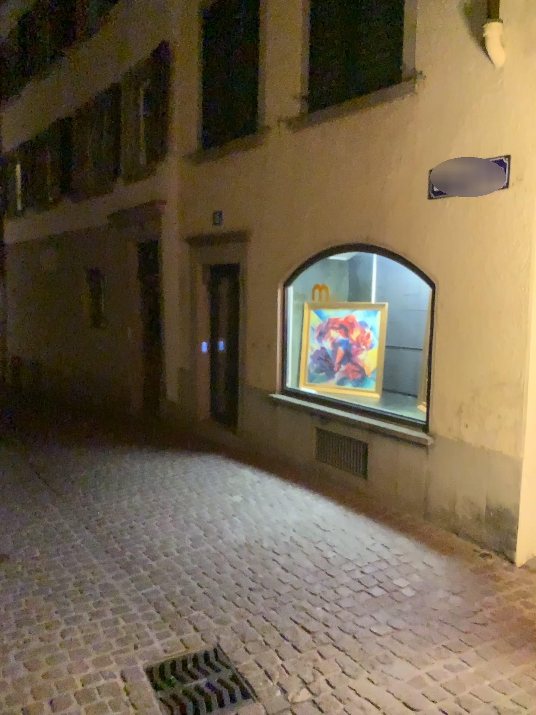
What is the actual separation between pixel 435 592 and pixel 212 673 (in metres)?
1.40

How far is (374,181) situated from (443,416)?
1.94 m

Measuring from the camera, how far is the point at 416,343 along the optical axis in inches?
191

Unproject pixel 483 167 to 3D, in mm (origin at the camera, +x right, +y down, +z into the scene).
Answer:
(1434, -1207, 3977)

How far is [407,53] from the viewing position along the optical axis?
14.9 ft

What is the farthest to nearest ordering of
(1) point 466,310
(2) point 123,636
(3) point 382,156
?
(3) point 382,156 > (1) point 466,310 > (2) point 123,636

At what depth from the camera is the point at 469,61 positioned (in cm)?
407

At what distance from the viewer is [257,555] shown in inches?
156

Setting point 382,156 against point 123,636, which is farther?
point 382,156

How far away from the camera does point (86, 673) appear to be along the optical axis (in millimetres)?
2756

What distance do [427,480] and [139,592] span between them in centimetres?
223

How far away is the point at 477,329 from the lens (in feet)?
13.4

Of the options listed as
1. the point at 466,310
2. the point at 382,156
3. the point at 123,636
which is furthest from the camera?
the point at 382,156

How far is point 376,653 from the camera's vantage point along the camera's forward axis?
2863 mm

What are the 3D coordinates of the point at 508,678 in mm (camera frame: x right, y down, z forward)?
(1074, 1465, 2670)

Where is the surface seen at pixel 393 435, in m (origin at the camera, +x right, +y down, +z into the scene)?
(1.02, 0.69, 4.80)

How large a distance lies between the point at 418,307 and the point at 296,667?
2.94 meters

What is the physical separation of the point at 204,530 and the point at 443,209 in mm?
2887

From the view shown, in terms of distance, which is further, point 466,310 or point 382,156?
point 382,156

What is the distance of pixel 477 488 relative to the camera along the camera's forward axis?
412 cm

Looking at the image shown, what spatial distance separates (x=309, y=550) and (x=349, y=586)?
0.54 m

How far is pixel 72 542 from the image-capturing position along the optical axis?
4.19 meters
